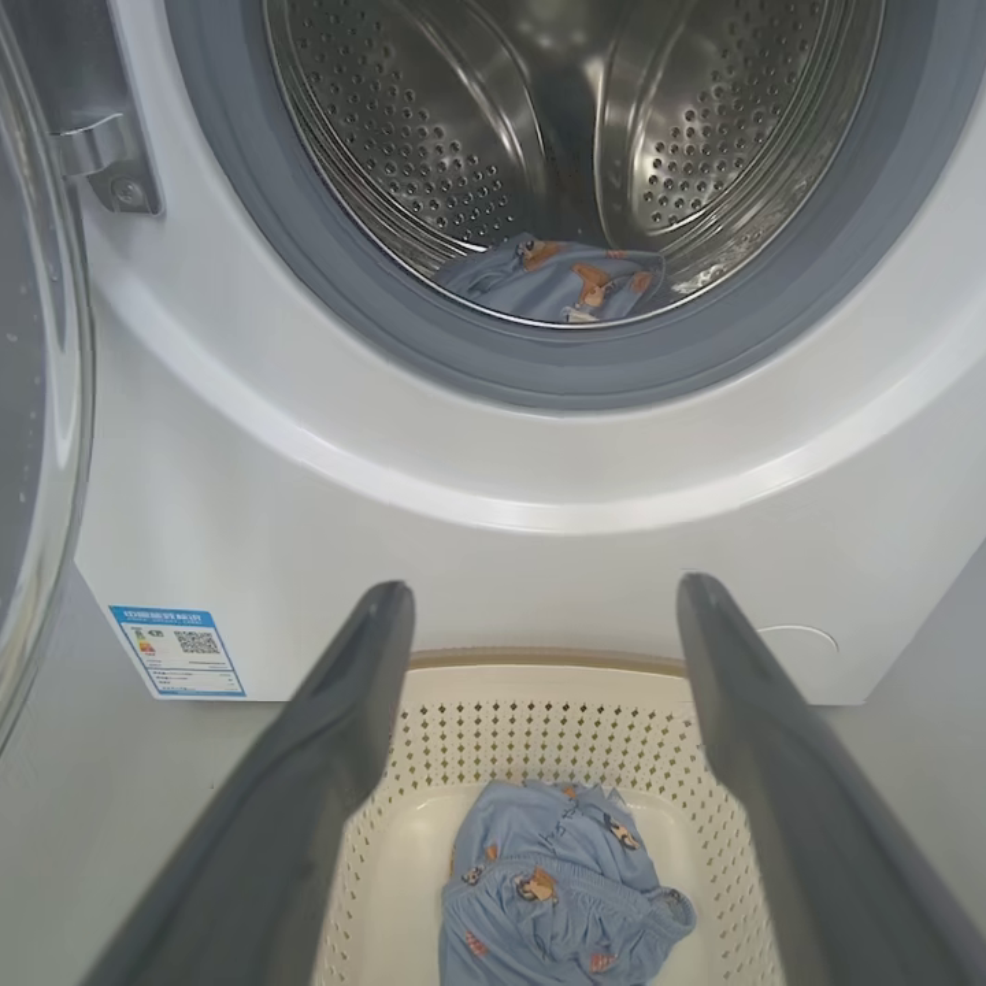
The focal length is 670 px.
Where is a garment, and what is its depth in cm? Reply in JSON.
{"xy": [560, 912], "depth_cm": 39.6}
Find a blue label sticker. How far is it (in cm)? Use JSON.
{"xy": [171, 634], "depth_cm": 45.5}
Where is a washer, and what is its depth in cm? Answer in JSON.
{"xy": [968, 152], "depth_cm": 29.5}
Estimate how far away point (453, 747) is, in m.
0.474
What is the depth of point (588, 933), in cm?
39.5
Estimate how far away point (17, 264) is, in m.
0.157
